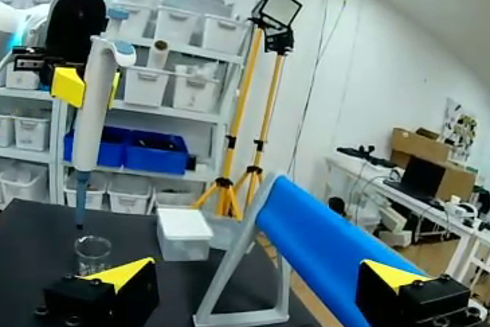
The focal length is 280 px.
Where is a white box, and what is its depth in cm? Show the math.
Location: (183, 232)
Endpoints: (157, 234), (214, 234)
Size in the image = 214 - 157 = 57 px
Physical size ≈ 11.9 cm
Distance = focal length × physical size / size in the image = 280 × 11.9 / 57 = 58.5 cm
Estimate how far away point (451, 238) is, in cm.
312.0
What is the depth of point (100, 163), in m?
1.604
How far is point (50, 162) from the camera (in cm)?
151.9
